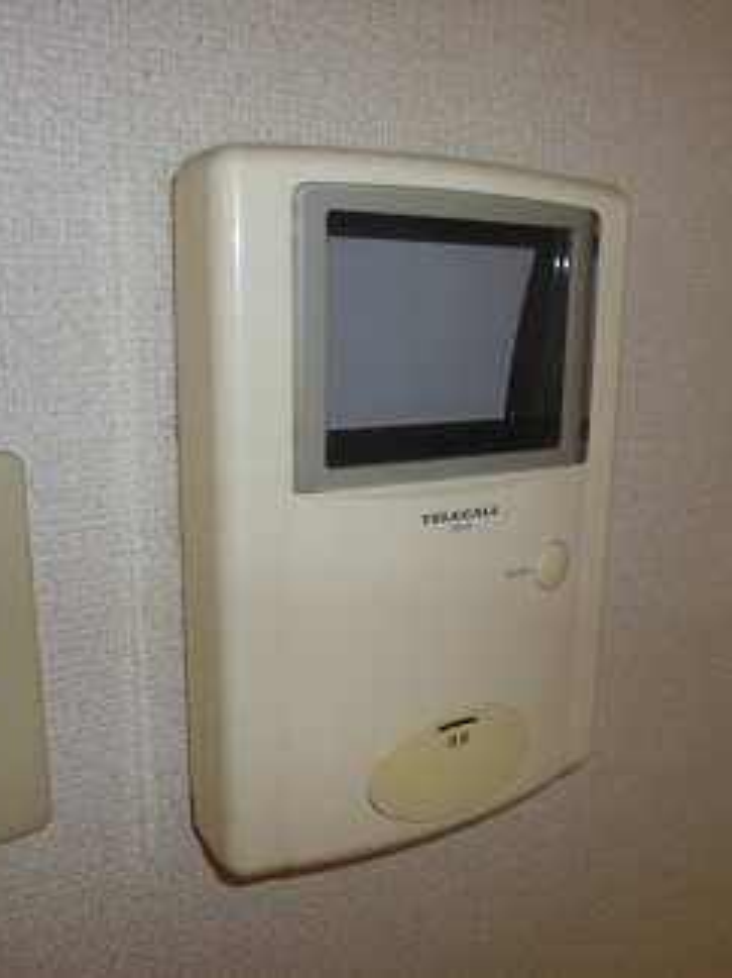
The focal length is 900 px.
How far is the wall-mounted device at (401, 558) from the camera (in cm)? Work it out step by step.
Edge pixels: (396, 153), (396, 849)
Real size ≈ 24.4 cm
Size in pixels = 849 - 153 = 696 px
Depth = focal length * real size / size in pixels = 900 * 24.4 / 696 = 31.6 cm
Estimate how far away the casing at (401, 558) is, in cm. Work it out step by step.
Edge pixels: (396, 153), (396, 849)
Real size ≈ 24.4 cm
Size in pixels = 849 - 153 = 696 px
Depth = focal length * real size / size in pixels = 900 * 24.4 / 696 = 31.6 cm
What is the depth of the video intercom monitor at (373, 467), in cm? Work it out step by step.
Edge pixels: (396, 153), (396, 849)
Real size ≈ 24.4 cm
Size in pixels = 849 - 153 = 696 px
Depth = focal length * real size / size in pixels = 900 * 24.4 / 696 = 31.6 cm
